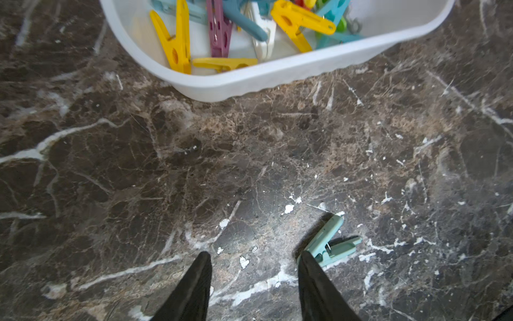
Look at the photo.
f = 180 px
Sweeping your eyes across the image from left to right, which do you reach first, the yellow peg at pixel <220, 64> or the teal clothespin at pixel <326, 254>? The yellow peg.
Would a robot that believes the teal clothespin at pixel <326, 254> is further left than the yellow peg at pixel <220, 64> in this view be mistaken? Yes.
